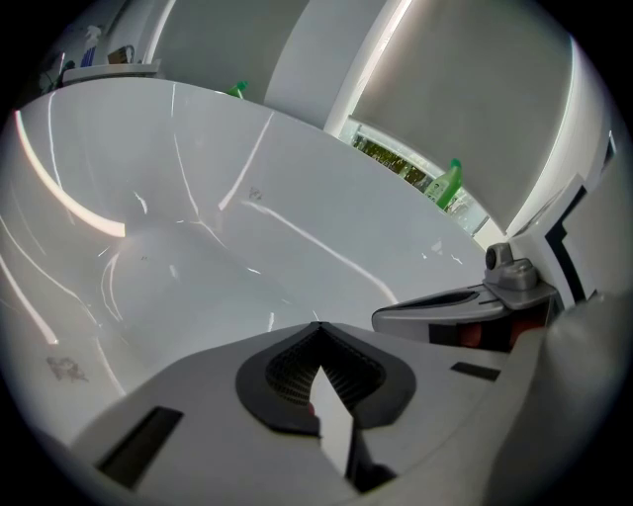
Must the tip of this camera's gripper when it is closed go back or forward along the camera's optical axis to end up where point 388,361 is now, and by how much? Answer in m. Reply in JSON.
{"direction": "back", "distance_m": 0.056}

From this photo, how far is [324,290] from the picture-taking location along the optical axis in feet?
1.264

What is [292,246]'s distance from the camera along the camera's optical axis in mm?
385

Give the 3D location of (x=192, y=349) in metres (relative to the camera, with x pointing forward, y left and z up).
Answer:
(0.235, 0.276, -0.217)

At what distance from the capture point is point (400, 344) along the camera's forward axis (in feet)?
0.211

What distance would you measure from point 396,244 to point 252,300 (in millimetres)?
388

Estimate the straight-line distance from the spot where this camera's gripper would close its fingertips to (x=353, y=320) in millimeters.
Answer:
293

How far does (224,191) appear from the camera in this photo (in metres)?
0.378

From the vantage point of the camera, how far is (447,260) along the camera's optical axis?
11.06 inches

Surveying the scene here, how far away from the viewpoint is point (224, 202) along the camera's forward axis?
1.282ft

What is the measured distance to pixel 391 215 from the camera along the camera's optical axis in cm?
29.1

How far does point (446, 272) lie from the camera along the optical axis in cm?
29.1

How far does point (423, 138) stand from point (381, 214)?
35.5 centimetres

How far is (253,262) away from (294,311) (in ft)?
0.601

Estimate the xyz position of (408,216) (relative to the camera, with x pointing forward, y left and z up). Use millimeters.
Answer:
(279, -190, 72)

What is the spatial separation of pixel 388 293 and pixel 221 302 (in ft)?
1.396

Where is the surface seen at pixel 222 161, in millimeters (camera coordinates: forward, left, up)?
(344, 271, 256)

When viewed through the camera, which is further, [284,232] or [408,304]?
[284,232]

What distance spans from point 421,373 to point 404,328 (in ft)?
0.206

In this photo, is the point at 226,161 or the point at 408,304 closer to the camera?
the point at 408,304

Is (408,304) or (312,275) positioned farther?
(312,275)

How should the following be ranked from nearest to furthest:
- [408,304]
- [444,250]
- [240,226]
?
[408,304] → [444,250] → [240,226]

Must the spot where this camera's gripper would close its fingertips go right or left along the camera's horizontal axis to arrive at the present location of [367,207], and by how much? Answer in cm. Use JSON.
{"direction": "right", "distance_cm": 9.8}

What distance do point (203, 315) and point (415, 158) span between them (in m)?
0.807

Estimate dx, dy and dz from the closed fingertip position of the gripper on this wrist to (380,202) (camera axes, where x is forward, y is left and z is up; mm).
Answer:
(177, -122, 156)

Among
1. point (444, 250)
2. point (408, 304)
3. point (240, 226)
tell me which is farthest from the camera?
point (240, 226)

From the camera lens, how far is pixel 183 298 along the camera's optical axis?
0.963 feet
